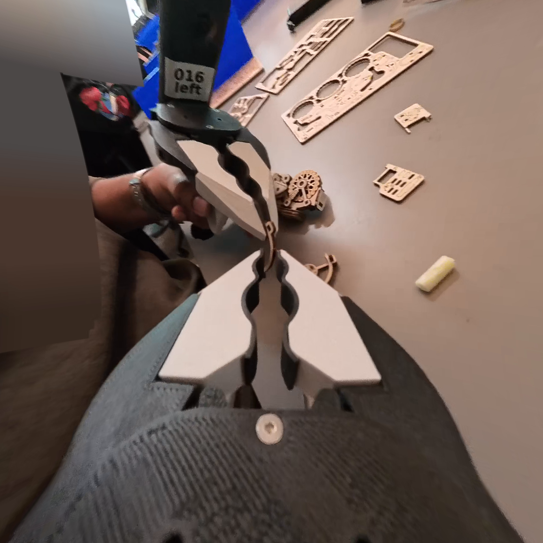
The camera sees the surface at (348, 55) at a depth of 33 cm.
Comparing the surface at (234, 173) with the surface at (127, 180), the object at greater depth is the surface at (127, 180).
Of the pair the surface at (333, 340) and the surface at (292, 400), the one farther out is the surface at (292, 400).
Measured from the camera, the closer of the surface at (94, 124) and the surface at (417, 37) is the surface at (417, 37).
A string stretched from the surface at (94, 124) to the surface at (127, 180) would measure 90 cm.
